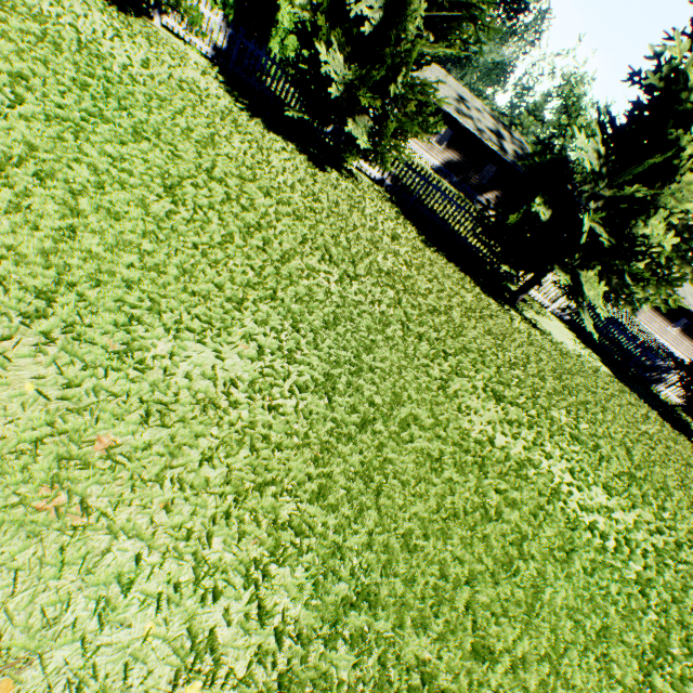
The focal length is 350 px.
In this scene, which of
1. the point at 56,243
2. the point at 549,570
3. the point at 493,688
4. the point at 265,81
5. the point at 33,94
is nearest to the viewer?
the point at 493,688

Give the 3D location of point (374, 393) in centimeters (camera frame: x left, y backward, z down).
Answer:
(-32, -396, 54)

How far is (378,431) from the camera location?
11.5 feet

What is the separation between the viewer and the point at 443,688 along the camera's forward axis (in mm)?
2262

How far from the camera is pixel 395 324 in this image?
5.50m

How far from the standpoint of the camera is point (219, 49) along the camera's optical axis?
35.8ft

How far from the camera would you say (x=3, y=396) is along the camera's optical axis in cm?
204

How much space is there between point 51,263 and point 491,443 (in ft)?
16.7

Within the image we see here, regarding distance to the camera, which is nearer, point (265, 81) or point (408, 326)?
point (408, 326)

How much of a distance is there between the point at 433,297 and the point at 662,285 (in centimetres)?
679

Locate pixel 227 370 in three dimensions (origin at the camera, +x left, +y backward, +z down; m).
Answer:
(1.05, -3.07, 0.22)

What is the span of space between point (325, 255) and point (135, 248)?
3035 mm

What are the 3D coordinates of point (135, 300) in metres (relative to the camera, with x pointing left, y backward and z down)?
(1.79, -2.95, -0.39)

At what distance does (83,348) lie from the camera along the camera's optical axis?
2.51 metres

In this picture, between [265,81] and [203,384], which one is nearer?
[203,384]

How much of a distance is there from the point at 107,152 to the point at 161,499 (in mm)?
4355

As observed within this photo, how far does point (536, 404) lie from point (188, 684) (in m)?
6.66

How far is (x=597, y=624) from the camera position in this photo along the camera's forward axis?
3.41m

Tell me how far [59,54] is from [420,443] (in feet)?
25.6

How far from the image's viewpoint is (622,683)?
3.07m

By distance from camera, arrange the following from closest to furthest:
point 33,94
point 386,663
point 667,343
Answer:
point 386,663 < point 33,94 < point 667,343

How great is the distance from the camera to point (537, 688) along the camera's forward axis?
2602 mm
